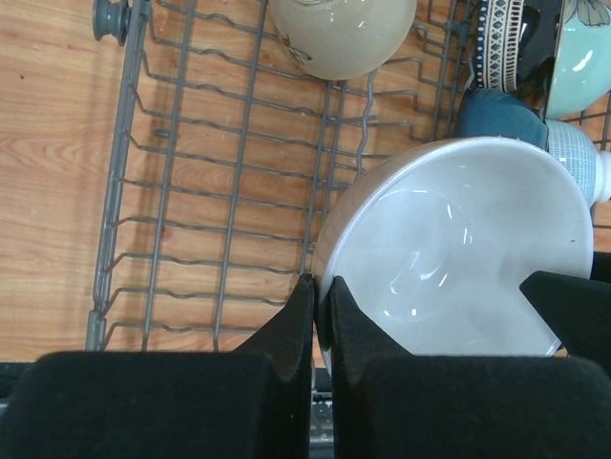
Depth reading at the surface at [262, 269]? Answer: 0.370 meters
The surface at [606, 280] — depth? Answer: 0.163 meters
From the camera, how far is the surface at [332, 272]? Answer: 0.128 meters
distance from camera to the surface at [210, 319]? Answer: 0.369 meters
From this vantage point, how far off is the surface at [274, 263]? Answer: 0.380 meters
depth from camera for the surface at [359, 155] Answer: 0.387 meters
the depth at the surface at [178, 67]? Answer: 0.347 meters
